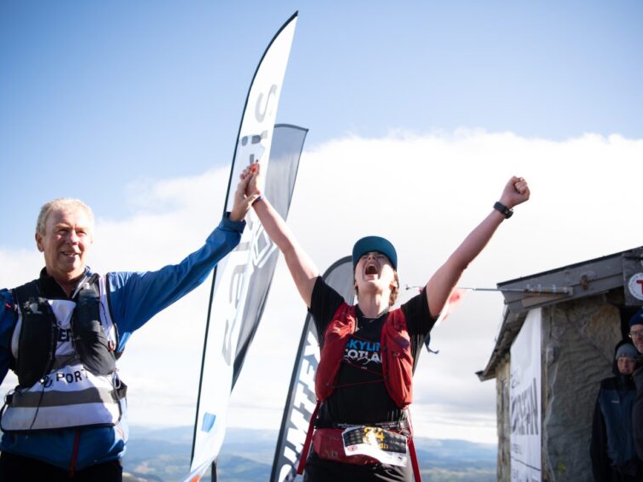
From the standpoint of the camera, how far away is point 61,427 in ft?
7.43

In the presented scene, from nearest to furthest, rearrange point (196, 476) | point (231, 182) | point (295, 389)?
point (196, 476) → point (231, 182) → point (295, 389)

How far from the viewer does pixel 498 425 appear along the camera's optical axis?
12514mm

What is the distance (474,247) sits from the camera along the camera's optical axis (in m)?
2.75

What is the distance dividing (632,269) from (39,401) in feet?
21.7

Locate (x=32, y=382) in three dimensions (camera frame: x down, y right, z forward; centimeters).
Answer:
(53, -108, 231)

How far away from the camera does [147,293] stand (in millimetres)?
2631

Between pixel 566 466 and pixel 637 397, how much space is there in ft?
7.47

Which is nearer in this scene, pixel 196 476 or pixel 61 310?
pixel 61 310

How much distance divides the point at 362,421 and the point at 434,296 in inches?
25.5

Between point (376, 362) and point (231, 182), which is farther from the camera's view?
point (231, 182)

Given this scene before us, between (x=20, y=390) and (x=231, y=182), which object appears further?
(x=231, y=182)

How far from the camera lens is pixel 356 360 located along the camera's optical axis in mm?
2697

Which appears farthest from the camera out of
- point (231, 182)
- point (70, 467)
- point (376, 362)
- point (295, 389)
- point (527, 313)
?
point (527, 313)

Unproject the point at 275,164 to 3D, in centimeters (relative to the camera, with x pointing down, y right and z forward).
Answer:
(-70, -42, 562)

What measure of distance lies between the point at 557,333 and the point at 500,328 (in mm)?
1971

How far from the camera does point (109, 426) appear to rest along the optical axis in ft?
7.68

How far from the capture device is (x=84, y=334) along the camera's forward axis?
2.39 meters

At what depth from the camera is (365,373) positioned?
265 centimetres

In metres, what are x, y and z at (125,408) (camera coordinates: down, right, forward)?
(0.66, -0.78, 2.45)

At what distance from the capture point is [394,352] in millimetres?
2637

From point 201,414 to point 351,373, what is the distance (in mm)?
2300

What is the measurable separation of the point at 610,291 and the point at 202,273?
619cm
